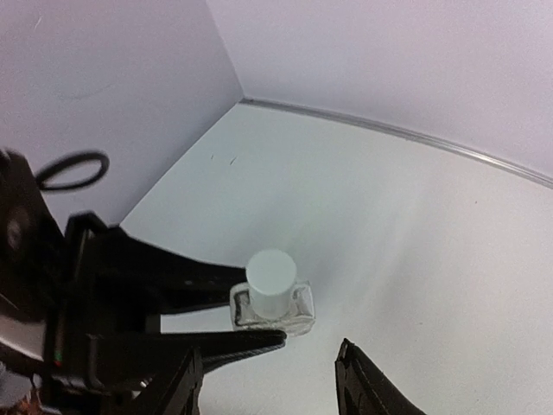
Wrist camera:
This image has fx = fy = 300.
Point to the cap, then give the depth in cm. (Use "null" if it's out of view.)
(270, 281), 9.8 cm
